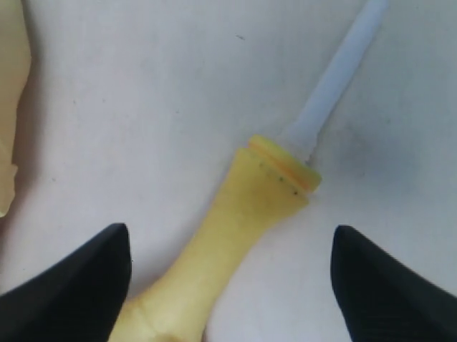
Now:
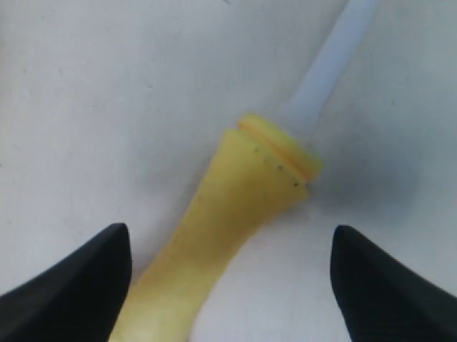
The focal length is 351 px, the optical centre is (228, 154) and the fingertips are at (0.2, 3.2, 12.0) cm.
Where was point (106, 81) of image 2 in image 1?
[139, 108]
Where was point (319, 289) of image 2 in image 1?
[322, 286]
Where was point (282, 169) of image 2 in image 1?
[283, 181]
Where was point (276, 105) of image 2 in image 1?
[283, 125]
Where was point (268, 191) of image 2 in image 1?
[271, 199]
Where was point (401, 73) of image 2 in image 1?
[399, 90]
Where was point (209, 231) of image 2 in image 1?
[222, 233]
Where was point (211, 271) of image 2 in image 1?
[225, 269]
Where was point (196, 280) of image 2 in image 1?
[212, 275]
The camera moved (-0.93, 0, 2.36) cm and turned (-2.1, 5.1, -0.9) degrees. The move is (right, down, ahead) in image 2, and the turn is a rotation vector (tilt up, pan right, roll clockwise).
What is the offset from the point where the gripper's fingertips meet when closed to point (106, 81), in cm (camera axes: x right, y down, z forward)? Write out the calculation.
In image 1: (139, 108)
Lens distortion: small, but the shift is too small to rely on once the turn is undone
Depth by eye ≈ 17.4 cm
Right of the camera = (x − centre x) × depth ÷ focal length = (106 − 228) × 17.4 ÷ 351 = -6.0 cm
Down from the camera = (y − centre y) × depth ÷ focal length = (81 − 154) × 17.4 ÷ 351 = -3.6 cm
From the fingertips = (right, down, depth) − fingertips = (-6.0, -3.6, 17.4) − (0.2, 3.2, 12.0) = (-6.2, -6.8, 5.4) cm
Between the fingers? no
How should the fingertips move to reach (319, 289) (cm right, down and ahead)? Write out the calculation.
In image 1: (322, 286)
Lens distortion: small
Without the rotation = (322, 286) rotated by (2.1, -5.1, 0.9) degrees = (286, 270)
Shift in x = 286 − 319 = -33 px
Pixels from centre = 286 − 228 = 58 px
Depth = (focal length × move right − pixels from centre × move ahead) ÷ shift = (351 × (-0.93) − 58 × 2.36) ÷ (-33) = (-326.43 − 136.88) ÷ (-33) = -463.31 ÷ (-33) = 14.0 cm
Right of the camera = (x − centre x) × depth ÷ focal length = (319 − 228) × 14.0 ÷ 351 = 3.6 cm
Down from the camera = (y − centre y) × depth ÷ focal length = (289 − 154) × 14.0 ÷ 351 = 5.4 cm
From the fingertips = (right, down, depth) − fingertips = (3.6, 5.4, 14.0) − (0.2, 3.2, 12.0) = (3.4, 2.2, 2.0) cm
Between the fingers? no
